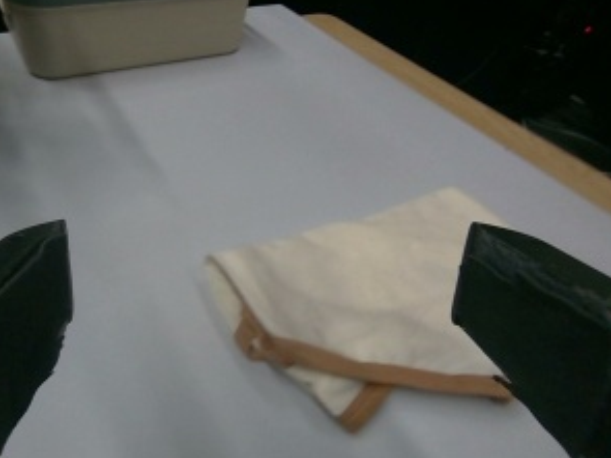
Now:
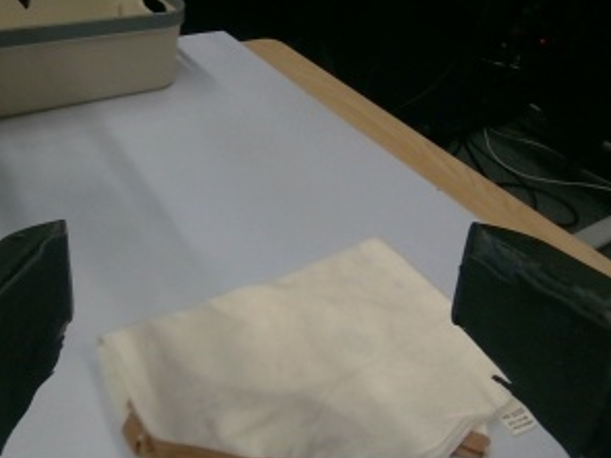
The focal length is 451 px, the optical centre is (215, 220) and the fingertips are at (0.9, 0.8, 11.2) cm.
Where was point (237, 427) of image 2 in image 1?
[342, 336]
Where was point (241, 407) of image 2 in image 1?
[343, 320]
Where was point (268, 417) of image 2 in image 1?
[369, 329]
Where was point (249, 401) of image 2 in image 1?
[350, 315]
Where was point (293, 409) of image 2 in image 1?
[391, 324]
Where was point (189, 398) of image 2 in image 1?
[296, 309]
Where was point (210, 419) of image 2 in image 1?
[317, 328]
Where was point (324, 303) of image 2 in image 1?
[409, 240]
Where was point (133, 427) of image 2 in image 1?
[246, 332]
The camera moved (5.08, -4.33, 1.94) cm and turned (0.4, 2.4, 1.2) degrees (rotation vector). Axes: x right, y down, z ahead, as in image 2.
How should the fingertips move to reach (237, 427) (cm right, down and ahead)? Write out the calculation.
Match in image 1: (342, 336)
Lens distortion: small
Corrected for the turn = (342, 336) rotated by (-0.4, -2.4, -1.2) degrees = (324, 336)
Disparity in y = 336 - 427 = -91 px
Pixels from centre = 336 - 220 = 116 px
Depth = (focal length * move down - pixels from centre * move ahead) / disparity = (451 * (-4.33) - 116 * 1.94) / (-91) = (-1952.83 - 225.04) / (-91) = -2177.87 / (-91) = 23.9 cm
Right of the camera = (x - centre x) * depth / focal length = (237 - 215) * 23.9 / 451 = 1.2 cm
Down from the camera = (y - centre y) * depth / focal length = (427 - 220) * 23.9 / 451 = 11.0 cm
From the fingertips = (right, down, depth) - fingertips = (1.2, 11.0, 23.9) - (0.9, 0.8, 11.2) = (0.3, 10.2, 12.7) cm
Between the fingers? no
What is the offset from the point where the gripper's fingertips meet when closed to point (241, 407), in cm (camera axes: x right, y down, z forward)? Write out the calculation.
Match in image 1: (343, 320)
Lens distortion: small
Corrected for the turn = (343, 320) rotated by (-0.4, -2.4, -1.2) degrees = (325, 320)
Disparity in y = 320 - 407 = -87 px
Pixels from centre = 320 - 220 = 100 px
Depth = (focal length * move down - pixels from centre * move ahead) / disparity = (451 * (-4.33) - 100 * 1.94) / (-87) = (-1952.83 - 194) / (-87) = -2146.83 / (-87) = 24.7 cm
Right of the camera = (x - centre x) * depth / focal length = (241 - 215) * 24.7 / 451 = 1.4 cm
Down from the camera = (y - centre y) * depth / focal length = (407 - 220) * 24.7 / 451 = 10.2 cm
From the fingertips = (right, down, depth) - fingertips = (1.4, 10.2, 24.7) - (0.9, 0.8, 11.2) = (0.5, 9.4, 13.5) cm
Between the fingers? no
